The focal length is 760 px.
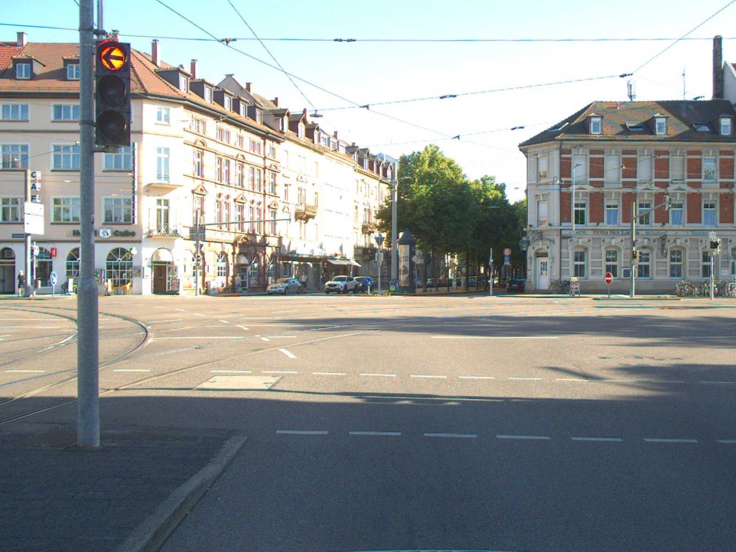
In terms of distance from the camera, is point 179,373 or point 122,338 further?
point 122,338

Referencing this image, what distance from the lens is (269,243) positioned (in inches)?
2923

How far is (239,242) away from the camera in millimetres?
67995

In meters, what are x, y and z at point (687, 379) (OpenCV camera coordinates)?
(4.63, 1.43, 10.78)

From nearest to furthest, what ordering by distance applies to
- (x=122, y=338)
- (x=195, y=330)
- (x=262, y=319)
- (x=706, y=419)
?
(x=706, y=419) → (x=122, y=338) → (x=195, y=330) → (x=262, y=319)

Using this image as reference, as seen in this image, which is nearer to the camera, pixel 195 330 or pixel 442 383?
pixel 442 383

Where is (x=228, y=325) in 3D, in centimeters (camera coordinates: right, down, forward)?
(-357, 122, 1965)

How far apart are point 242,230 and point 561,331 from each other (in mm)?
54248

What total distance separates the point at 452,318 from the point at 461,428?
15.6m

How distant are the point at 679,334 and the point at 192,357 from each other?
11.6 m

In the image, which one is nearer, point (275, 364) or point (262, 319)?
point (275, 364)

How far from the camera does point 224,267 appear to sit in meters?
67.1

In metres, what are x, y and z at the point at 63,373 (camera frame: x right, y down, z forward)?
(-4.23, 1.29, 10.73)

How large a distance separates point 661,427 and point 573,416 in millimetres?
920

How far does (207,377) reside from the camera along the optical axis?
1025 cm

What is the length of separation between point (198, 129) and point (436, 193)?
71.6 ft

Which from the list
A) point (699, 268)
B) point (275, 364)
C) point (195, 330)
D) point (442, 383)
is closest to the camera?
point (442, 383)

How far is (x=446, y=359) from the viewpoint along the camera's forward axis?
41.9 feet

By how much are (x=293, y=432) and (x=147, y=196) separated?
5366 cm

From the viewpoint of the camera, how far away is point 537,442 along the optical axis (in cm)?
673

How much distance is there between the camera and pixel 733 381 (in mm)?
10622

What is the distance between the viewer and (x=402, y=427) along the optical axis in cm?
735

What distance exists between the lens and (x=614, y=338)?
16730 mm
